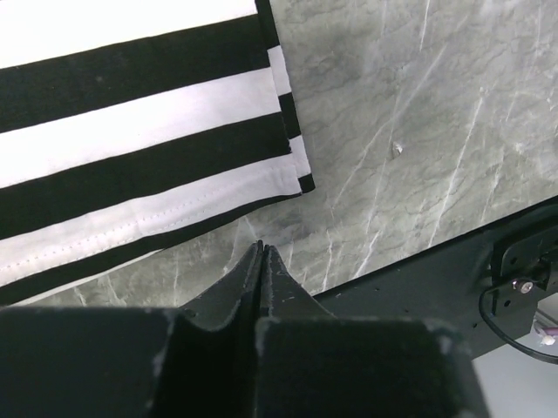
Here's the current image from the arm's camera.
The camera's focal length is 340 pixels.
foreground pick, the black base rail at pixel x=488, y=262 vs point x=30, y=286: point x=30, y=286
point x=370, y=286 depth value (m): 0.213
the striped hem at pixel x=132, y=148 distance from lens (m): 0.139
